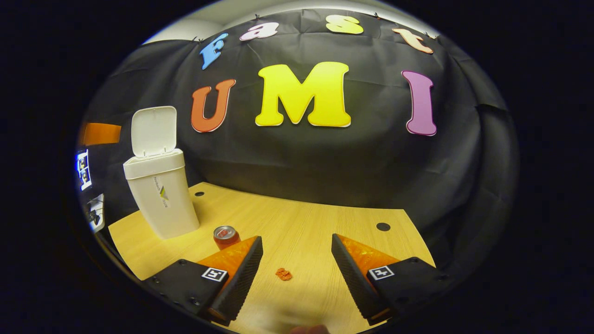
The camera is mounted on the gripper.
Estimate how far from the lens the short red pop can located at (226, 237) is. 26.2cm
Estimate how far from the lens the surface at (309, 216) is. 53.9cm
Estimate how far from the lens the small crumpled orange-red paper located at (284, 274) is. 27.5cm
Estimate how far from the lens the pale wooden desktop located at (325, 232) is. 45.0cm
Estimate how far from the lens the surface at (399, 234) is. 38.7cm
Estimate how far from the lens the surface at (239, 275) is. 7.0cm
